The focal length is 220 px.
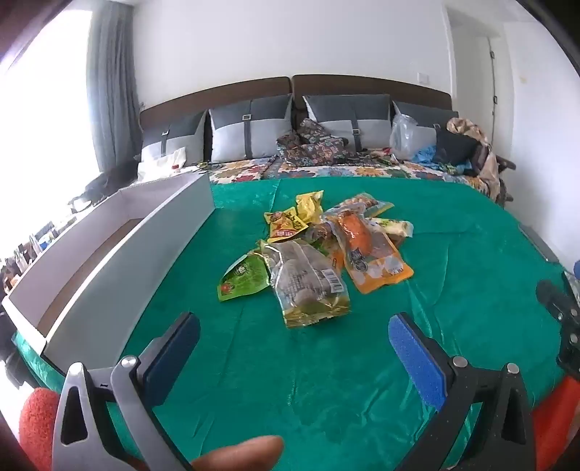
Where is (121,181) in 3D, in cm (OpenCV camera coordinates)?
(-141.3, -56.2, 137.7)

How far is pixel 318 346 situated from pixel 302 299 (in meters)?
0.05

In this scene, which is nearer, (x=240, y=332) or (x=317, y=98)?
(x=240, y=332)

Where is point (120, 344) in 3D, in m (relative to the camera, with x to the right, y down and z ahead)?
(-0.219, 0.121, 0.202)

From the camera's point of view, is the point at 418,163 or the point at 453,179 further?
the point at 418,163

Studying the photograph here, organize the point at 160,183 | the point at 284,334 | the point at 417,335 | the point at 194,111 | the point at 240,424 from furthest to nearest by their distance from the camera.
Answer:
the point at 194,111 → the point at 160,183 → the point at 284,334 → the point at 240,424 → the point at 417,335

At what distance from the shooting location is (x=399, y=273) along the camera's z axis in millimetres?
281

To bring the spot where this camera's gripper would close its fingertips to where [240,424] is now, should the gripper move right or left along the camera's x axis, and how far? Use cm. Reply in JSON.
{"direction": "left", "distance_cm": 4.4}

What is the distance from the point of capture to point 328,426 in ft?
0.45

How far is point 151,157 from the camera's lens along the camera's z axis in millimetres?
1355

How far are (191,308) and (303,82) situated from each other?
158.4 centimetres

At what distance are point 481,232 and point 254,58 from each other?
1.74 m

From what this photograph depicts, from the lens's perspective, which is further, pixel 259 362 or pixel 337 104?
pixel 337 104

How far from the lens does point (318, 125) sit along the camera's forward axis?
4.106 feet

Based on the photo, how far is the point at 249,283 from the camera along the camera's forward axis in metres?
0.29

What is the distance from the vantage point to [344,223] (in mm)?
368

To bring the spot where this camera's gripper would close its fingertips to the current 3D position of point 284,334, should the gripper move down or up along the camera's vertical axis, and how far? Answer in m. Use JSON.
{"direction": "down", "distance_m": 0.056}

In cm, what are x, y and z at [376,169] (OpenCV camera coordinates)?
(43.5, -41.3, 105.0)

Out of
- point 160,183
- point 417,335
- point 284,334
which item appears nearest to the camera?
point 417,335

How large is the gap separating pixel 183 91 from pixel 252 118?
0.73m

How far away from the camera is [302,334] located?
8.86 inches

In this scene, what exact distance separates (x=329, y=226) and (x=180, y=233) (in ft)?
0.87

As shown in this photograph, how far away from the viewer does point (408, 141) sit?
1144mm

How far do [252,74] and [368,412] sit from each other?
1831mm

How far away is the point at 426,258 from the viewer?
0.30 m

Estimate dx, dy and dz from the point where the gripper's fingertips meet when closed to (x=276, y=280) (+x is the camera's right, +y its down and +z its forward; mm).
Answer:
(-17, -2, 105)

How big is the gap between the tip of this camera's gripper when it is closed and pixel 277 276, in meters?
0.11
